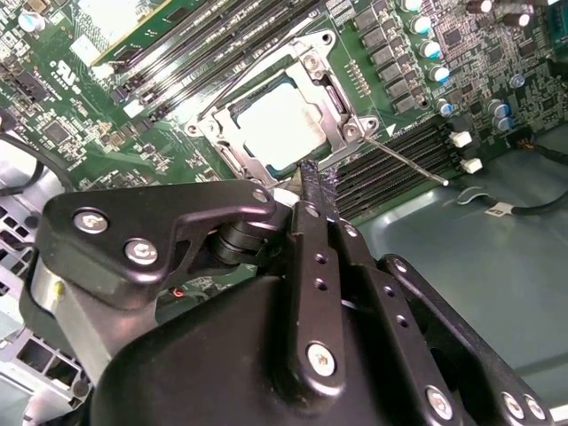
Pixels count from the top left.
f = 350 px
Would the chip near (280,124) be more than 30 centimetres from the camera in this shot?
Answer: Nope
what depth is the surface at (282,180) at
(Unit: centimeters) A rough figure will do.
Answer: 23 centimetres
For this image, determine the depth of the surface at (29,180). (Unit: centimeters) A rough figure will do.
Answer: 24 centimetres
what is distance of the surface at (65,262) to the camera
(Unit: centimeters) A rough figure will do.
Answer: 7 centimetres
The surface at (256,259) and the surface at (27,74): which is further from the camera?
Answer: The surface at (27,74)
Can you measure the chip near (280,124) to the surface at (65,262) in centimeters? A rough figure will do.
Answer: 16 centimetres
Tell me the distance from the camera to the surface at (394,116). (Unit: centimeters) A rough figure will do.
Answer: 21 centimetres
